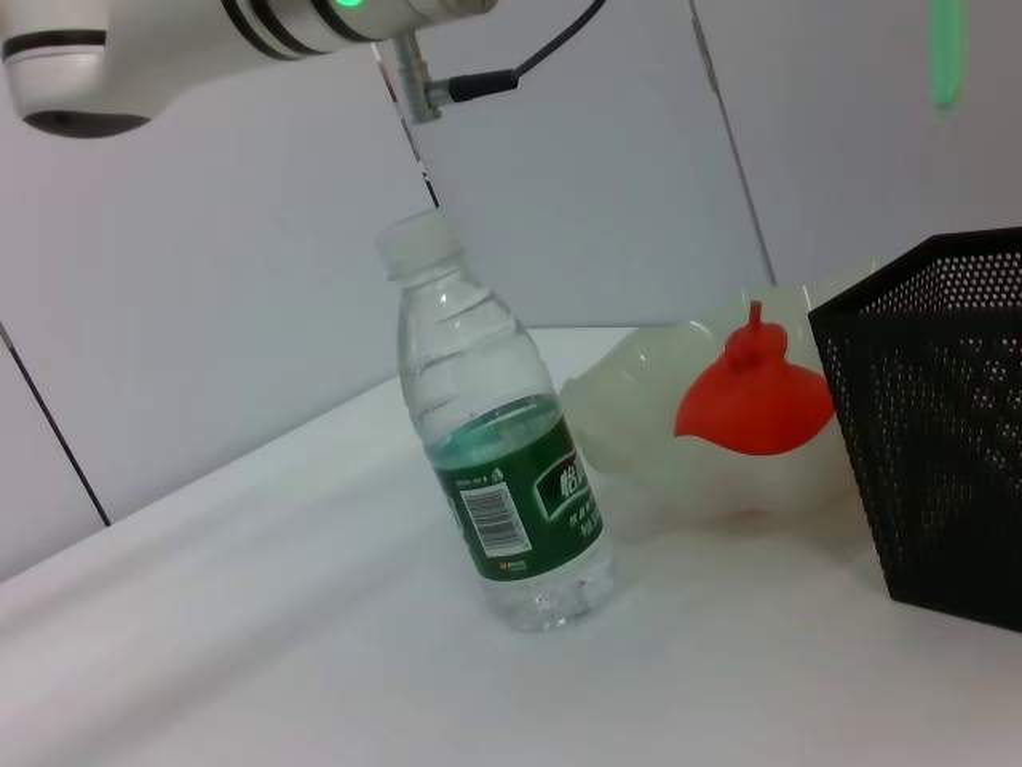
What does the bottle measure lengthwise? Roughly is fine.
178 mm
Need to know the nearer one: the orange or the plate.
The orange
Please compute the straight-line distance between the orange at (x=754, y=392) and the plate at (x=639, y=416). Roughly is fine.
102 mm
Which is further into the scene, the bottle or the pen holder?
The bottle
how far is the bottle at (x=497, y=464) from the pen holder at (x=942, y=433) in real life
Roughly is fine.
165 mm
